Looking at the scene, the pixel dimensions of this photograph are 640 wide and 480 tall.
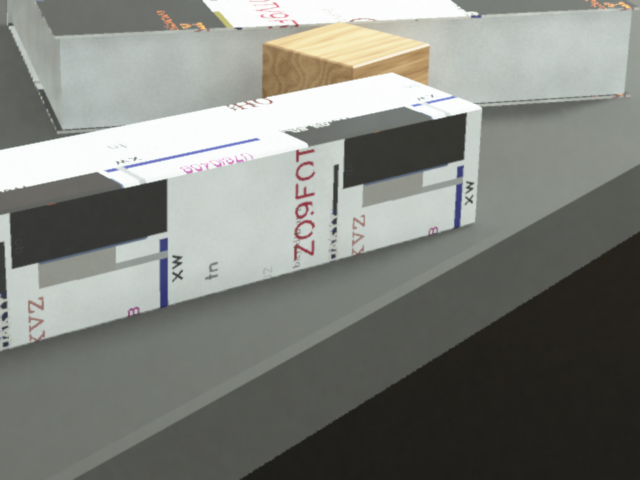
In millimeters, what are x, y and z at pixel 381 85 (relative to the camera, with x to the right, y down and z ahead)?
(19, -47, 533)

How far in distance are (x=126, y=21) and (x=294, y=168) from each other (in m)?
0.152

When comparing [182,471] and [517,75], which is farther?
[517,75]

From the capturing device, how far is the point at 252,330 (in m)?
0.456

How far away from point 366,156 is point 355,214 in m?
0.017

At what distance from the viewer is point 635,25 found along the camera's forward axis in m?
0.755

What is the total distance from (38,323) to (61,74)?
17.0 cm

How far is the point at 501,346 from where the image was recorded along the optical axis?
1381 mm

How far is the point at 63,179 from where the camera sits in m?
0.449

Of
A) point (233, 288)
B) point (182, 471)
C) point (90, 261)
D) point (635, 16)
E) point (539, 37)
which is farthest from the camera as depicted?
point (635, 16)

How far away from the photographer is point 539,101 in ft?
2.122

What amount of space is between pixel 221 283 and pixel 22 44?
257mm

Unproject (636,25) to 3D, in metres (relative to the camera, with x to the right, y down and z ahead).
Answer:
(0.137, -0.093, 0.755)

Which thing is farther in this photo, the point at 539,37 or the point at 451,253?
the point at 539,37

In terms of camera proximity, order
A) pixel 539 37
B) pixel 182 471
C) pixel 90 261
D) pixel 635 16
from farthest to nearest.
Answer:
pixel 635 16 → pixel 539 37 → pixel 90 261 → pixel 182 471

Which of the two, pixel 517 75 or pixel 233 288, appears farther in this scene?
pixel 517 75

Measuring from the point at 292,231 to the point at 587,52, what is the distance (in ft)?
0.669

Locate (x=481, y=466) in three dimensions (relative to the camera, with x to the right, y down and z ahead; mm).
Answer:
(132, 185, 1428)

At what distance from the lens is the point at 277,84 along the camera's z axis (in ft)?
1.873

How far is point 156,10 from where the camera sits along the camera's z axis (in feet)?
2.041

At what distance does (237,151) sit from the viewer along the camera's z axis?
18.60 inches

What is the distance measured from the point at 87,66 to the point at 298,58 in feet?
0.262

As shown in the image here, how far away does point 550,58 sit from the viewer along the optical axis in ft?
2.111
